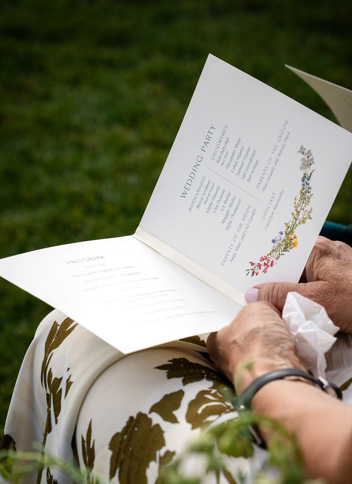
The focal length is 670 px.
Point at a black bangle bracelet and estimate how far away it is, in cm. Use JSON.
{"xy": [280, 375], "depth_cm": 42.5}
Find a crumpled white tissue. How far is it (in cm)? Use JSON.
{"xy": [309, 331], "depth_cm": 46.7}
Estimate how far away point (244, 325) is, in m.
0.48
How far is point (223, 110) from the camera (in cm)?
54.0
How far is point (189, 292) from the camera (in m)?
0.53
